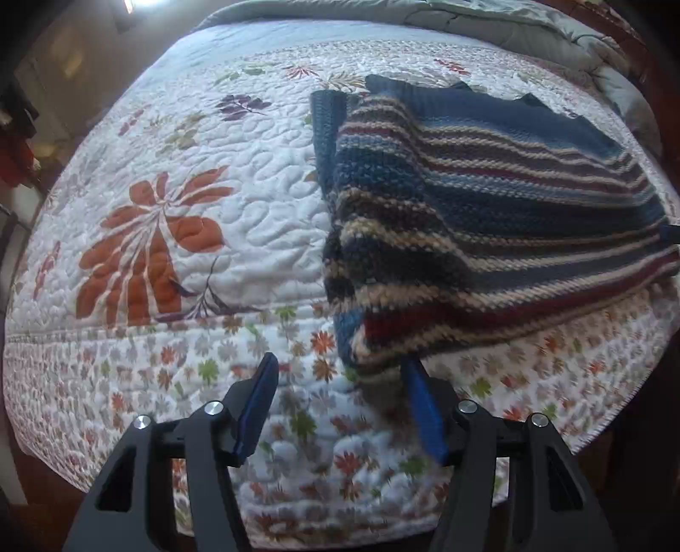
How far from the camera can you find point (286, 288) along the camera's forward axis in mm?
149

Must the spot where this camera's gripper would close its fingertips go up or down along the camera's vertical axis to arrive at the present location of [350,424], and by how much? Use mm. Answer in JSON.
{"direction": "down", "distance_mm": 35}

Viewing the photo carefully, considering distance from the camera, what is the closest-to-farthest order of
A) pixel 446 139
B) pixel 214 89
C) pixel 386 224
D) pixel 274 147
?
pixel 386 224 < pixel 446 139 < pixel 274 147 < pixel 214 89

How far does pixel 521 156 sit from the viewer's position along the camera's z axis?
151mm

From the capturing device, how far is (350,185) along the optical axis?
0.116m

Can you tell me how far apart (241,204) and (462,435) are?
0.636ft

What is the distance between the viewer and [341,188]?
0.390 ft

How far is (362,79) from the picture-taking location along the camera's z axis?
0.887 ft

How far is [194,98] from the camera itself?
0.283 meters

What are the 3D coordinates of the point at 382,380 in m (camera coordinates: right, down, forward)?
(0.021, 0.046, 0.125)

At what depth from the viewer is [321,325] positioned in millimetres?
139

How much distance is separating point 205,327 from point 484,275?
168 millimetres

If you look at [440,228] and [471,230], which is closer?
[440,228]

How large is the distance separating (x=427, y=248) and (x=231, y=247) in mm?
124

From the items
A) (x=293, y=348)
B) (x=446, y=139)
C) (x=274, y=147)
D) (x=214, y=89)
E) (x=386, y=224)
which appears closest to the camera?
(x=386, y=224)

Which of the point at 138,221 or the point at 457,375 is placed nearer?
the point at 457,375

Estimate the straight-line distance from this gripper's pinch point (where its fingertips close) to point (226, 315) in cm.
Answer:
7.2

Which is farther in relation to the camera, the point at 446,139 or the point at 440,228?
the point at 446,139

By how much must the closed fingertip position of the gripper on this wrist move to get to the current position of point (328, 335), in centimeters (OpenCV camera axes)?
(-0.6, -1.0, 0.6)

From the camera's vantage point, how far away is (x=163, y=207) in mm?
180

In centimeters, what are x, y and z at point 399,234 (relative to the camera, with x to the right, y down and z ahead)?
(2.6, -2.4, 11.3)

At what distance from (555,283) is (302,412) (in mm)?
175

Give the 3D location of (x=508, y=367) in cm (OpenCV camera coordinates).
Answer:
(10.3, 4.8, 13.1)

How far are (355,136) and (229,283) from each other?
0.384 feet

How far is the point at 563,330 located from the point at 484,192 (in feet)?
0.376

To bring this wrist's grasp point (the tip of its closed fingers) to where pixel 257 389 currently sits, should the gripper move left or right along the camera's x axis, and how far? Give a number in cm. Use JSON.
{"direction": "left", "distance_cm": 3.0}

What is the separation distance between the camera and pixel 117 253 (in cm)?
16.6
